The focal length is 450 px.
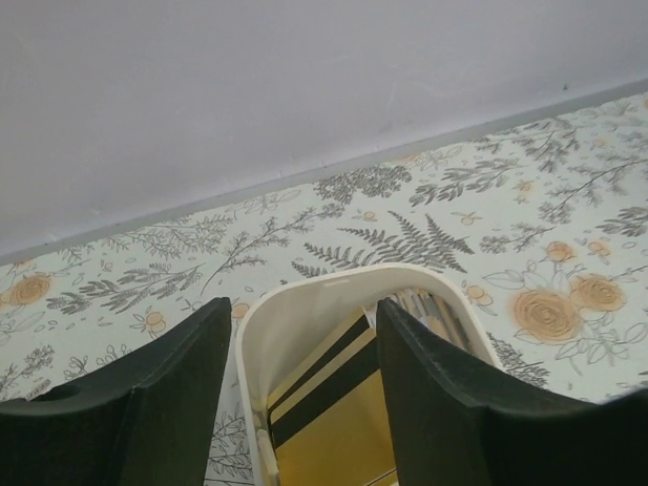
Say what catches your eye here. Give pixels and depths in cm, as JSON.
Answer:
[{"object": "white tray", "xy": [278, 345], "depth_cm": 23.3}, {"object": "credit cards", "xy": [331, 419], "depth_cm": 19.0}]

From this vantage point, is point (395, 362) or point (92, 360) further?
point (92, 360)

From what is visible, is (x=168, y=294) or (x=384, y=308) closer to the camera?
(x=384, y=308)

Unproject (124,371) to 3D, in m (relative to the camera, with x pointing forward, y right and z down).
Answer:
(0.084, -0.038, 0.024)

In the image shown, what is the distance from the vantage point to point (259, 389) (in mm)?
229

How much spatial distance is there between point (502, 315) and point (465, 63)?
221mm

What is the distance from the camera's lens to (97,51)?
0.916 feet

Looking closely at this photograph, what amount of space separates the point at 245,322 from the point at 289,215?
0.166m

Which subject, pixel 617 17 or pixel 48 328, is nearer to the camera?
pixel 48 328

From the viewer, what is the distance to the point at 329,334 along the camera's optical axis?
0.230 m

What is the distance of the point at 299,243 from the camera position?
13.33 inches

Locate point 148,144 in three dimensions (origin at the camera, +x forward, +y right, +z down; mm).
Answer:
(337, -132, -74)

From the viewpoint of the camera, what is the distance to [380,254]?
1.070ft

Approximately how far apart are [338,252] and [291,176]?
0.326 feet

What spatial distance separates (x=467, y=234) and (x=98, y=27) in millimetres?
280

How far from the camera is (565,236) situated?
1.077ft

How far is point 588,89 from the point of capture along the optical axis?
454 millimetres

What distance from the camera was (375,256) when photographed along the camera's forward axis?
1.068 ft
